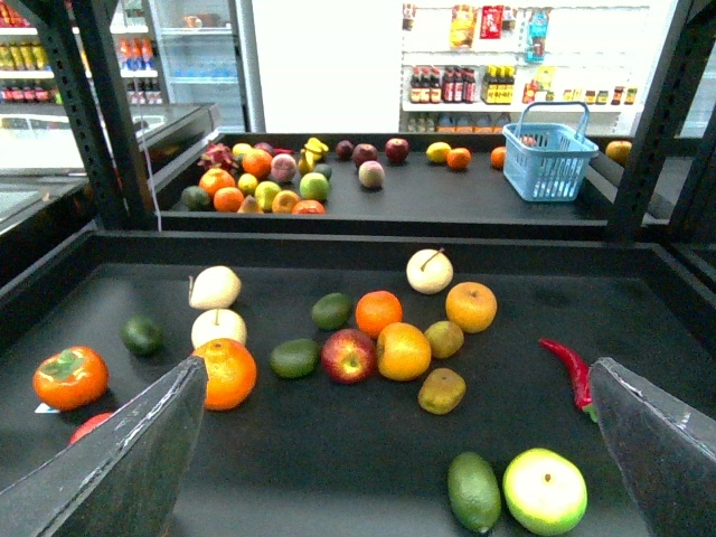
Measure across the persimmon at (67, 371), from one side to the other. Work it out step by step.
Real span ≈ 8.3 cm
Edges: (57, 352), (84, 405)
Apparent span = sqrt((84 - 57)^2 + (405 - 352)^2) = 59 px
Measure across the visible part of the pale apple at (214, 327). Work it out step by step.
Real span ≈ 8.4 cm
Edges: (191, 330), (245, 325)
Apparent span = sqrt((245 - 191)^2 + (330 - 325)^2) = 54 px
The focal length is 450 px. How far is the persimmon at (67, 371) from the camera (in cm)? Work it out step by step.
Distance from the camera = focal length * real span / apparent span = 450 * 8.3 / 59 = 63.3 cm
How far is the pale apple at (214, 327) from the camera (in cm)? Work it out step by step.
Distance from the camera = focal length * real span / apparent span = 450 * 8.4 / 54 = 70.0 cm
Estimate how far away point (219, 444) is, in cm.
57.9
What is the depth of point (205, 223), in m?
1.059
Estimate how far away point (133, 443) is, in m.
0.072
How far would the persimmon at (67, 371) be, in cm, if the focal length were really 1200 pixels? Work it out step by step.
Distance from the camera = focal length * real span / apparent span = 1200 * 8.3 / 59 = 168.8 cm
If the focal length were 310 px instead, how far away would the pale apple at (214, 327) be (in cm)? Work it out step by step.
Distance from the camera = focal length * real span / apparent span = 310 * 8.4 / 54 = 48.2 cm
